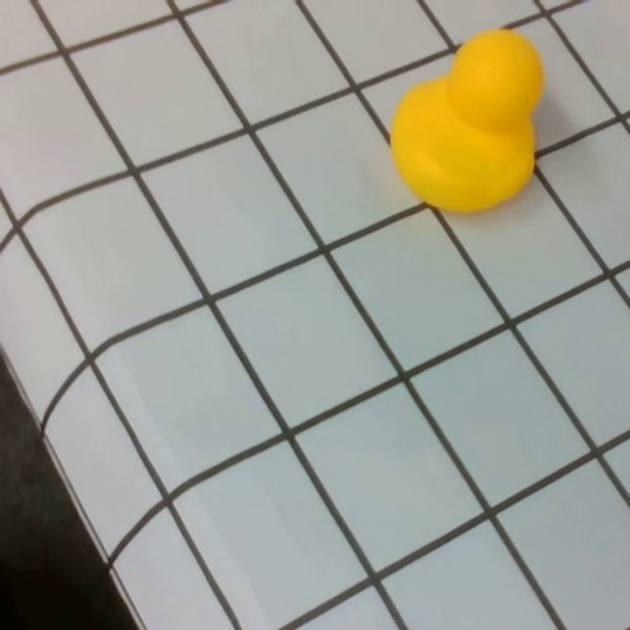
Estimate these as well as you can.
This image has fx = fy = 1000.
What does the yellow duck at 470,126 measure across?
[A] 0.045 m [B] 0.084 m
[A] 0.045 m

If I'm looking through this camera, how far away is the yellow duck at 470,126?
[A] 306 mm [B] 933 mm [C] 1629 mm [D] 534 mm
[A] 306 mm

